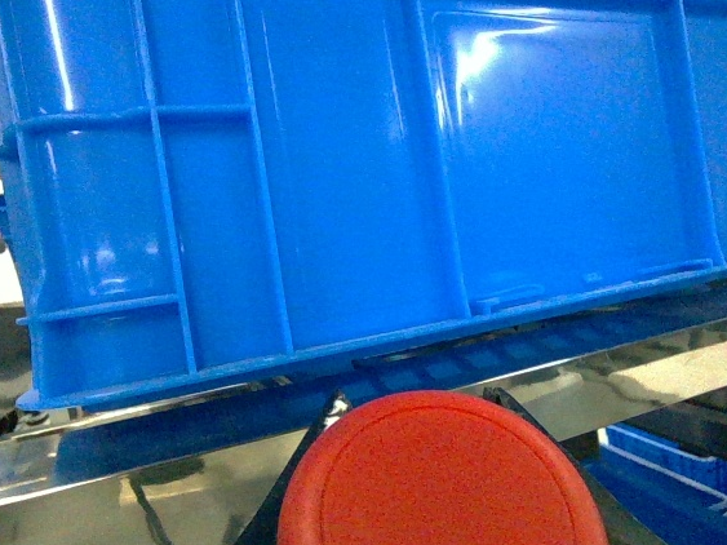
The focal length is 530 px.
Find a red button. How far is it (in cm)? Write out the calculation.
Pixel: (431, 491)
Edge pixels: (288, 490), (586, 490)
Span in the image = 586 − 288 = 298 px
True span ≈ 3.8 cm
Distance = focal length × true span / span in the image = 530 × 3.8 / 298 = 6.8 cm
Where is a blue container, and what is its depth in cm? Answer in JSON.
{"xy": [434, 110], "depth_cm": 15.3}
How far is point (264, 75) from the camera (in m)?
0.138
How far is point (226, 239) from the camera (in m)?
0.132
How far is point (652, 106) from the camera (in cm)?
19.1
